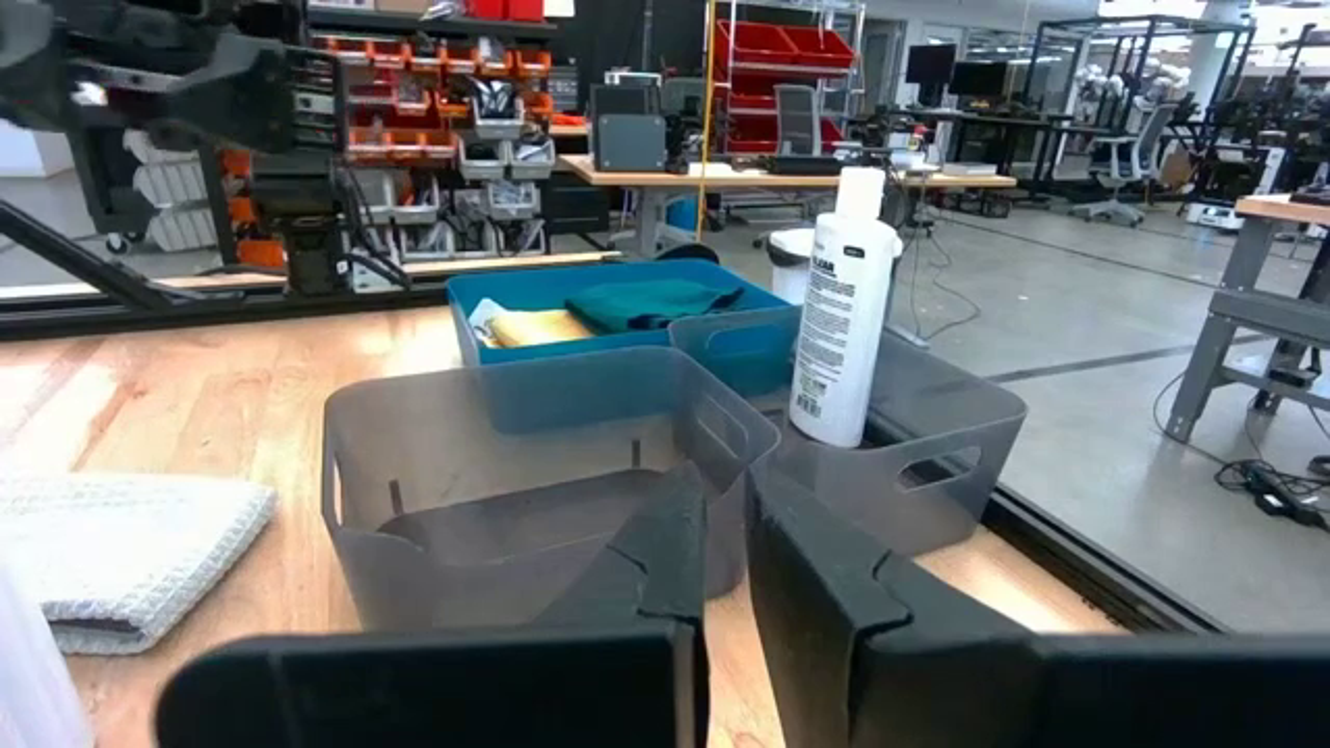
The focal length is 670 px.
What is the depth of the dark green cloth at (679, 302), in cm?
57.3
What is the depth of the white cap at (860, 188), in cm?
42.0
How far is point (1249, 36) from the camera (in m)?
4.73
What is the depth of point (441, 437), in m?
0.37
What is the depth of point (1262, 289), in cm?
221.4
